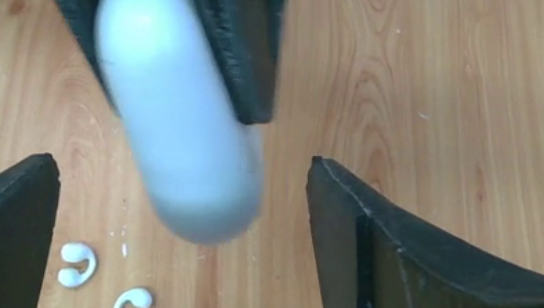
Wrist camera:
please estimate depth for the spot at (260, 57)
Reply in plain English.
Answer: Looking through the camera, the spot at (260, 57) is about 12.8 cm away.
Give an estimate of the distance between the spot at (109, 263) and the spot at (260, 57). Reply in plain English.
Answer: The 3D distance between the spot at (109, 263) and the spot at (260, 57) comes to 28.8 cm.
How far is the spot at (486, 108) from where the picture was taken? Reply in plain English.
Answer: Seen from the camera, the spot at (486, 108) lies at a depth of 42.2 cm.
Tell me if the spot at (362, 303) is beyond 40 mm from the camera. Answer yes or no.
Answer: yes
